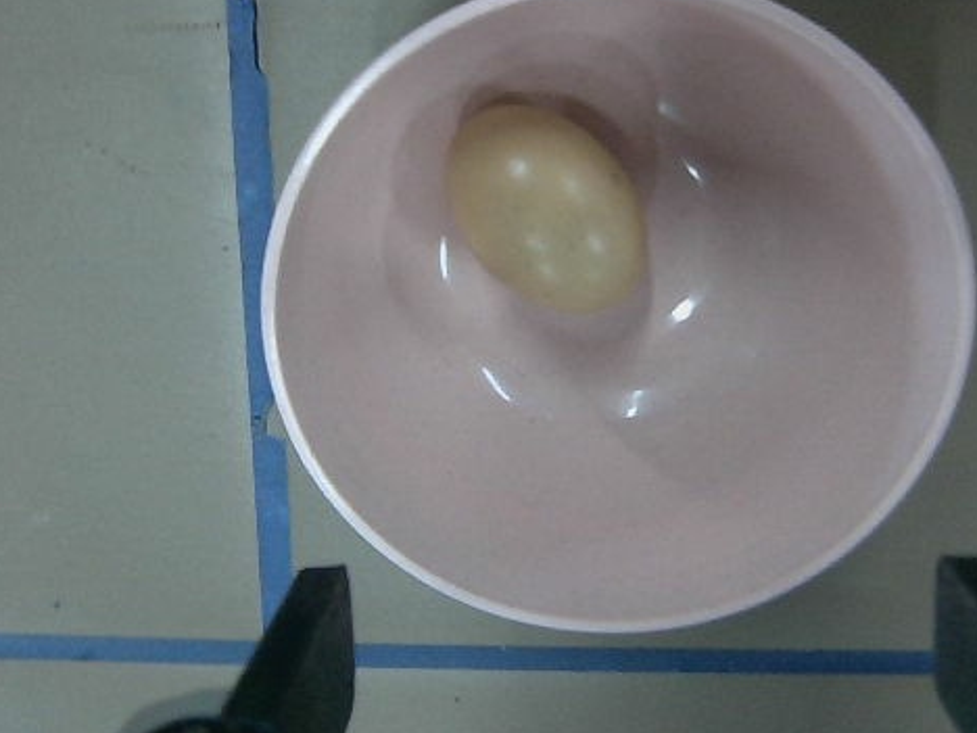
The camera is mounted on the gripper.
Ignoring left-right and up-down, how far ahead of the fingers along the tool axis is the bowl near [654, 460]? [mm]
Answer: 98
Ignoring left-right and up-down, how far ahead of the fingers along the tool axis is the egg near [547, 209]? [mm]
Answer: 71
which direction should the robot hand go, and how much, to face the egg near [547, 209] straight on
[mm] Use signs: + is right and up.
Answer: -15, +58
Relative to where the hand is now, is the bowl near [654, 460] left or right?
Answer: right
